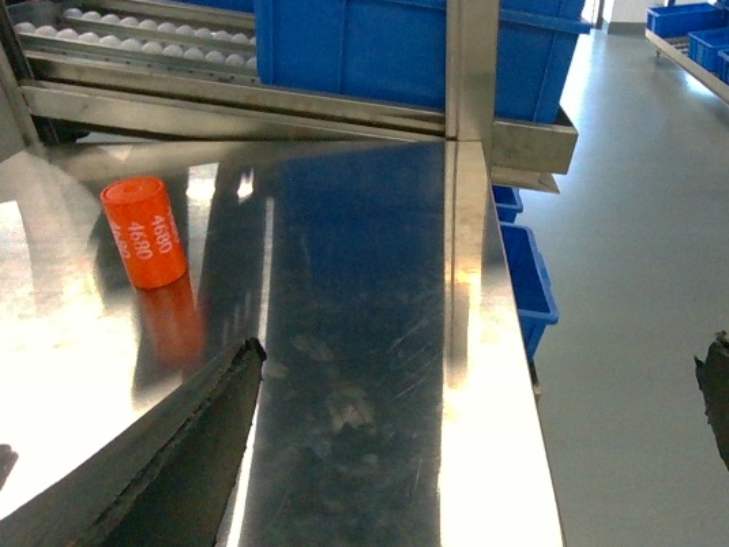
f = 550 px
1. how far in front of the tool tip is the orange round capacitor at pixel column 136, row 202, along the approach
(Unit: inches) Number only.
11.7
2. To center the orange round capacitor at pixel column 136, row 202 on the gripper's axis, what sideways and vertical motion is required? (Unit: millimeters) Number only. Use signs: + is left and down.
[241, 123]
